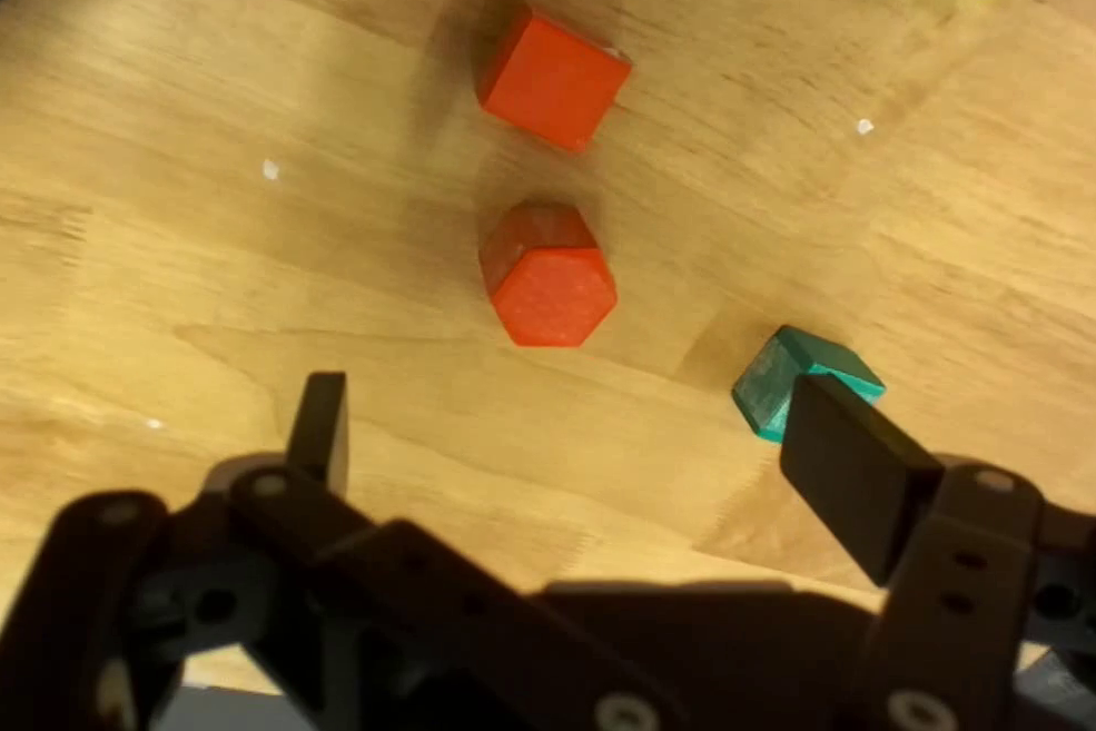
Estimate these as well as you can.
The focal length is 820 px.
In camera coordinates, the red hexagonal block at (x=552, y=287) has a depth of nine inches.
The segment joining the red hexagonal block at (x=552, y=287) and the four-sided red block at (x=560, y=82) has a length of two inches.
The camera depth at the four-sided red block at (x=560, y=82) is nine inches.
